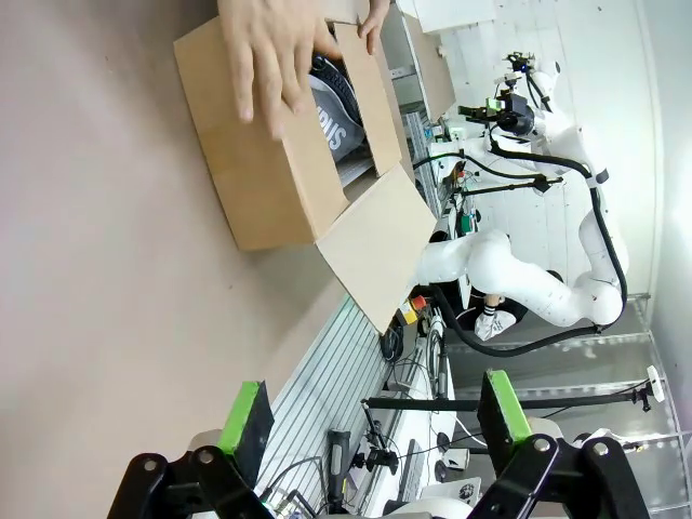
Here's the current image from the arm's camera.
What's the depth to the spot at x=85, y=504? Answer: 225 mm
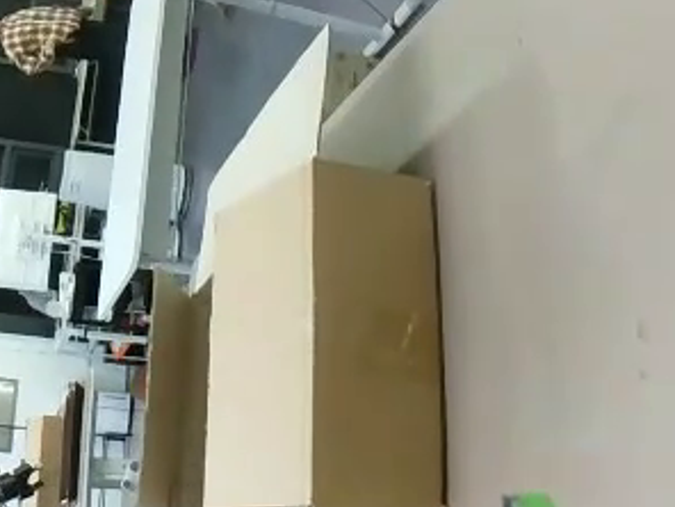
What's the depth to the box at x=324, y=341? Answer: 543 mm
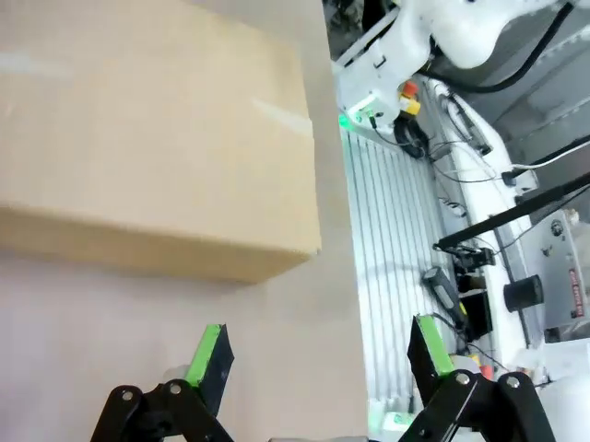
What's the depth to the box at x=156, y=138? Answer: 215 mm
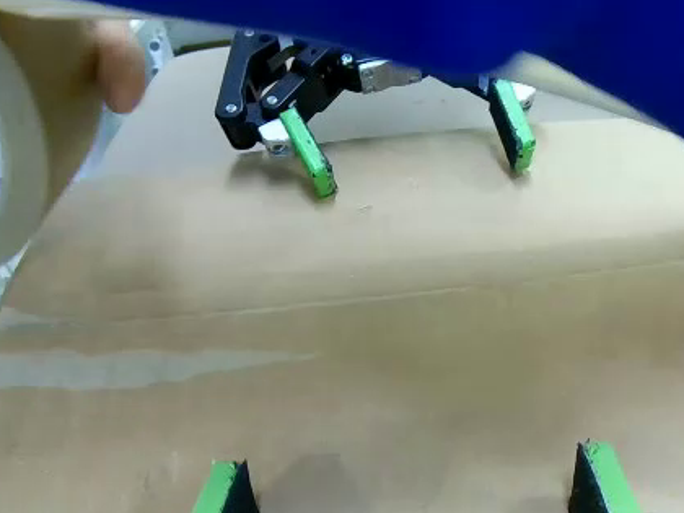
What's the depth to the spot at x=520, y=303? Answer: 198 mm
